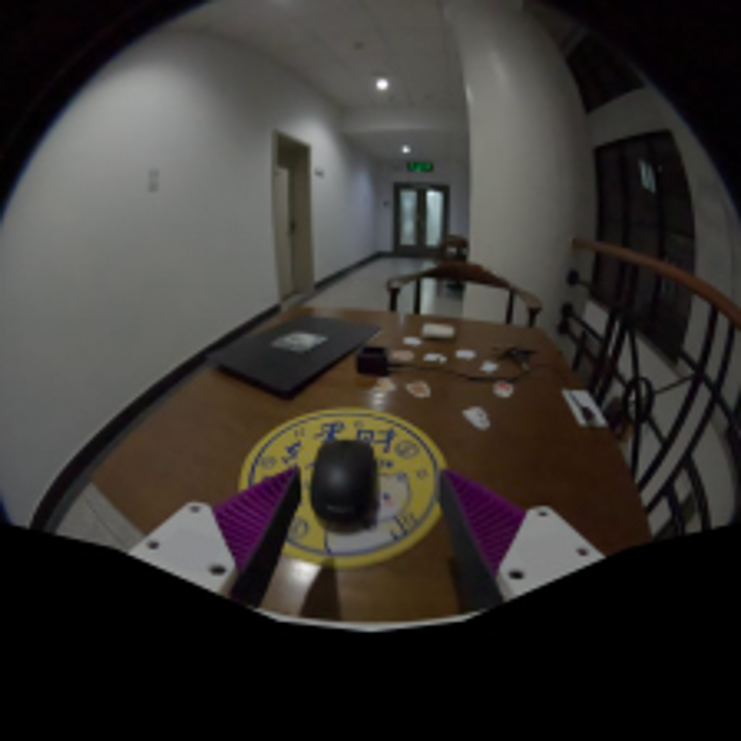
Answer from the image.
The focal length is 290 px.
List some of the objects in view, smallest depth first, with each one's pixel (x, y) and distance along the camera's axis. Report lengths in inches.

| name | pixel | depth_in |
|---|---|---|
| black computer mouse | [345, 487] | 9.1 |
| round yellow mouse pad | [411, 464] | 11.9 |
| white sticker | [478, 415] | 14.9 |
| white sticker | [504, 388] | 17.3 |
| white sticker | [418, 388] | 17.4 |
| white sticker | [385, 385] | 17.8 |
| small black box | [375, 362] | 18.5 |
| black laptop | [282, 362] | 19.2 |
| wooden chair | [468, 272] | 51.3 |

